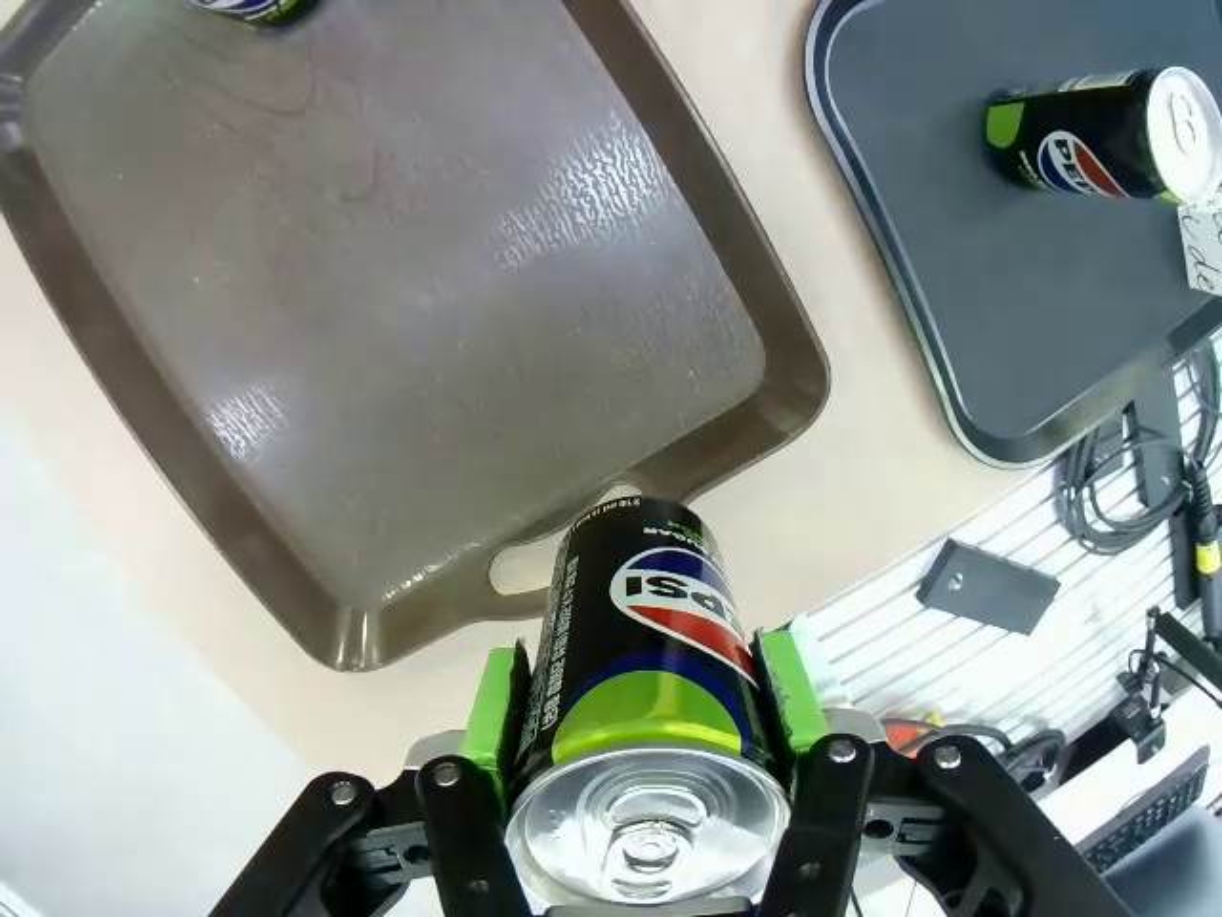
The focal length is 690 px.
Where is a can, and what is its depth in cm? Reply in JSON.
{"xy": [646, 797], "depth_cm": 10.0}
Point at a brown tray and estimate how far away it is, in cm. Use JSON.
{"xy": [413, 276], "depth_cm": 27.6}
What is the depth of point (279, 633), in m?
0.346
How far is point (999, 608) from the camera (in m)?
0.575
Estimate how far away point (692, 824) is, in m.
0.102
